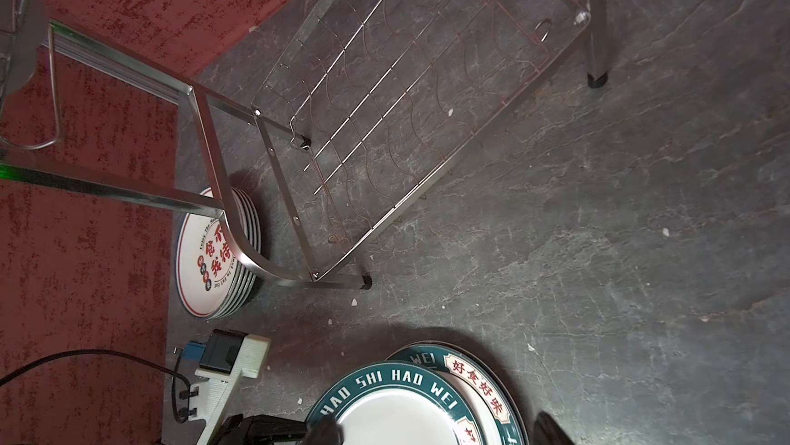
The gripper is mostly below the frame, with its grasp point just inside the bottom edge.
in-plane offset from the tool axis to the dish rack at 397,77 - left by 4.4 cm / up by 11.0 cm
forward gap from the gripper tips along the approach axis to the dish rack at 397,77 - 37.8 cm
